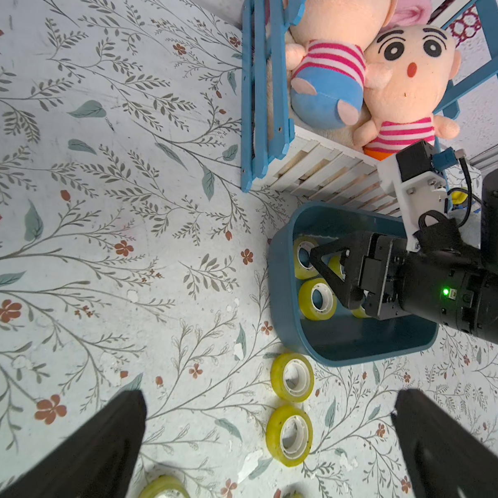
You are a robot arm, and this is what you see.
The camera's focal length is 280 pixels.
Ignoring horizontal offset, is the yellow roll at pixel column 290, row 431 down or up from the dark teal storage box at pixel column 342, row 341 in the frame?
down
In this gripper camera view, is the yellow roll too wide to fit between fingers that open to 3 centimetres?
yes
